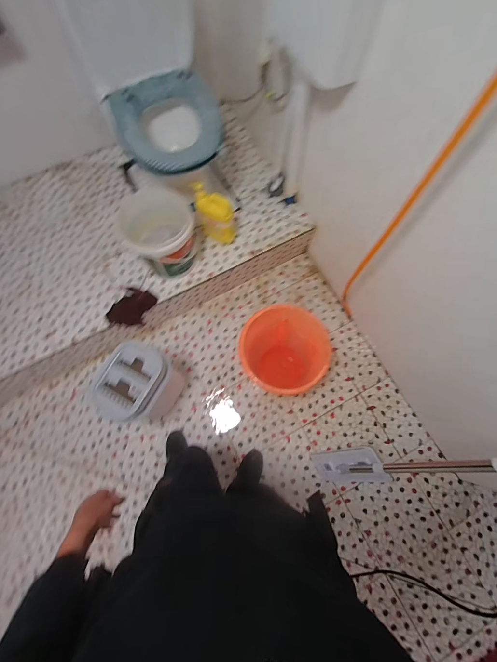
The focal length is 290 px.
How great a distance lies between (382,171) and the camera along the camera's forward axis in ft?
2.82

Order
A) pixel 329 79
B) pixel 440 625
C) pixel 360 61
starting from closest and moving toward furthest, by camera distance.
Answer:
1. pixel 360 61
2. pixel 329 79
3. pixel 440 625

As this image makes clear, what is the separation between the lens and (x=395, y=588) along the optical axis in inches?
43.57

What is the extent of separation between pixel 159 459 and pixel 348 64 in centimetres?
145.5

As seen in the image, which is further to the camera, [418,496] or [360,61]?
[418,496]

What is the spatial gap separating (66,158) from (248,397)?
145.7 cm

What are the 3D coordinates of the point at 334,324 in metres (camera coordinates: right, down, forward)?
(0.418, -0.029, 1.421)

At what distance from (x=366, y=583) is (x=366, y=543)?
0.419 ft

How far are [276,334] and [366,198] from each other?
56.8 cm

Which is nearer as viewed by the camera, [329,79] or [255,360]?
[329,79]

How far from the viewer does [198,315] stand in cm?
141.4

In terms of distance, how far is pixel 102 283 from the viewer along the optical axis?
4.071 feet

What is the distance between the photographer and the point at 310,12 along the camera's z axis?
745mm

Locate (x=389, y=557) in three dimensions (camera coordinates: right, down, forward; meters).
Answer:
(0.543, 0.877, 1.132)

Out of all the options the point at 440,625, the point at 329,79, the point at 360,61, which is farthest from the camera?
the point at 440,625

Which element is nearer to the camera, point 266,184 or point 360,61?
point 360,61

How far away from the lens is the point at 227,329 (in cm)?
139.4

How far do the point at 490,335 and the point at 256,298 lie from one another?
0.94 metres

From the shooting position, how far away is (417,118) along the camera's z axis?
71.6 centimetres

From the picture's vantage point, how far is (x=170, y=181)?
1.21 meters

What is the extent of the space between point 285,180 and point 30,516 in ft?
5.68

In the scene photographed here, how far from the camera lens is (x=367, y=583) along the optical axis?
111.0cm

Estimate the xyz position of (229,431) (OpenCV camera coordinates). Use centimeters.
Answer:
(-8.2, 43.6, 126.4)
